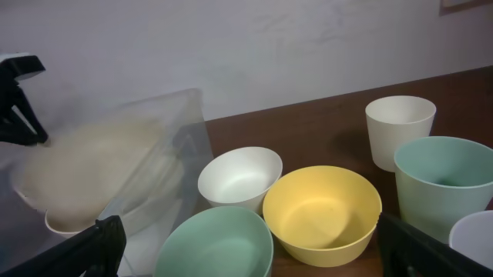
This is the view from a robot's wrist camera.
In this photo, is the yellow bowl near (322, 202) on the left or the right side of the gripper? Right.
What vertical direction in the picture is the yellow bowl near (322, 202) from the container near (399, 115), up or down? Down.
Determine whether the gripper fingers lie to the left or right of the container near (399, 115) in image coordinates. Left.
